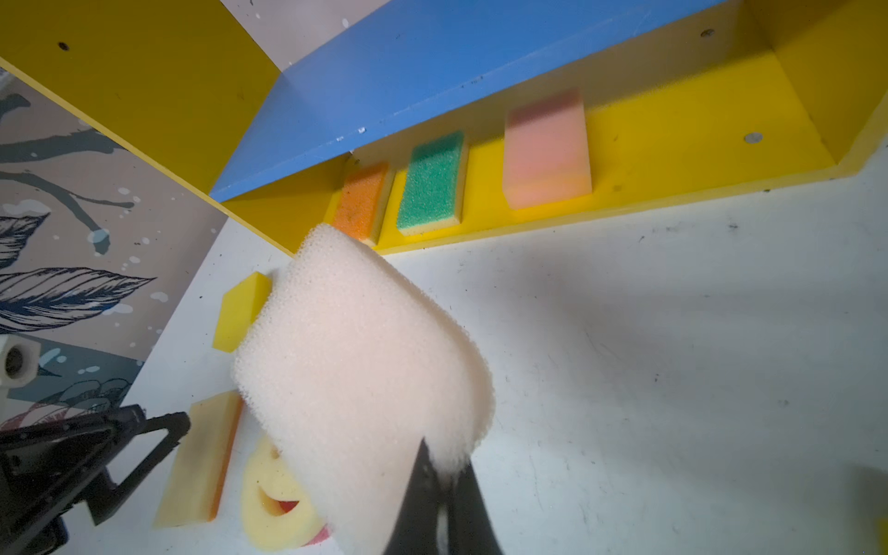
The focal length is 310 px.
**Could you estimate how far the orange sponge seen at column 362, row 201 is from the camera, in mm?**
around 383 mm

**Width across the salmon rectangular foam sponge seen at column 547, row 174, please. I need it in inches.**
around 2.8 in

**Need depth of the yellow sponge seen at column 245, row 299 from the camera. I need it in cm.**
around 42.7 cm

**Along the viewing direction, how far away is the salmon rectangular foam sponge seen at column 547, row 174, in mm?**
around 257 mm

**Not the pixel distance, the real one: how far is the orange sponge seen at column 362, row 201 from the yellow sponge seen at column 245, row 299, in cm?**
around 21.2 cm

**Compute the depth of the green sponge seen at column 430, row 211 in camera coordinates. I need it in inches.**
around 12.5 in

